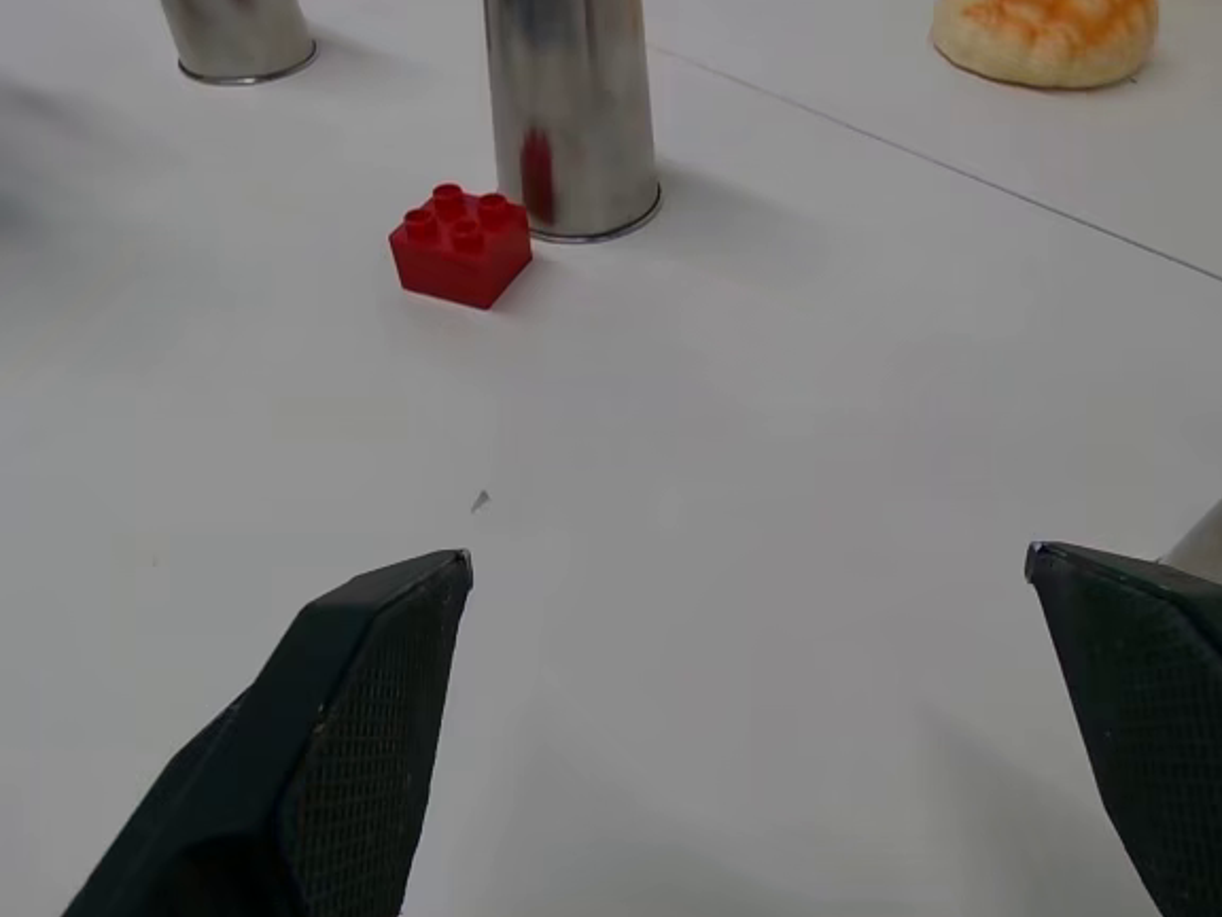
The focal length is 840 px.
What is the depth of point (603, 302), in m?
0.26
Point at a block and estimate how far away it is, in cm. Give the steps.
Pixel: (461, 243)
Opposite edges: (395, 228), (529, 261)
Apparent size = sqrt((529 - 395)**2 + (261 - 228)**2) = 138 px
Physical size ~ 4.1 cm
Depth = focal length * physical size / apparent size = 840 * 4.1 / 138 = 25.0 cm
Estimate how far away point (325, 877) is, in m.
0.06
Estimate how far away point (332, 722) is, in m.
0.06
